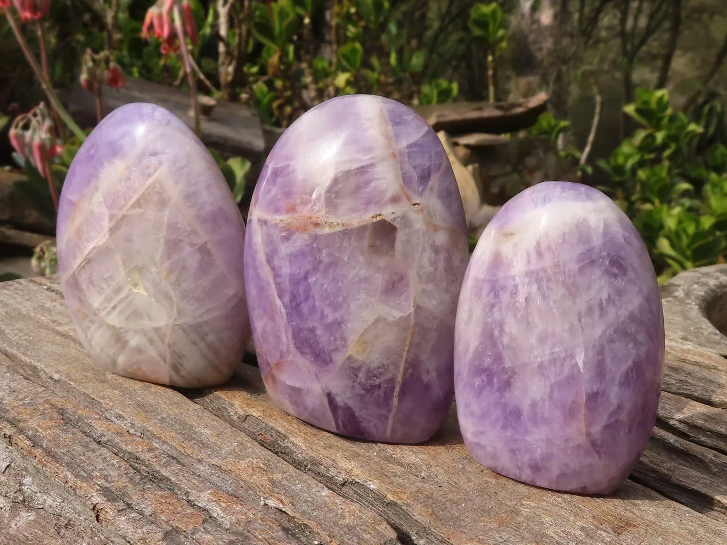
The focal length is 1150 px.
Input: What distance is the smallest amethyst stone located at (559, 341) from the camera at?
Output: Approximately 42.4 cm
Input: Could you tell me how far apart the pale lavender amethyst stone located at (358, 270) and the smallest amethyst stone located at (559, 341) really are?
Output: Approximately 8.3 cm
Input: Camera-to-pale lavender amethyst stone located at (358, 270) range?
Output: Approximately 45.0 cm
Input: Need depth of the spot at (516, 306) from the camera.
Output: Approximately 42.8 cm
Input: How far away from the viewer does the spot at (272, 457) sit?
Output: Approximately 45.5 cm
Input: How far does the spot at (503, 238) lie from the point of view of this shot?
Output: Approximately 43.5 cm
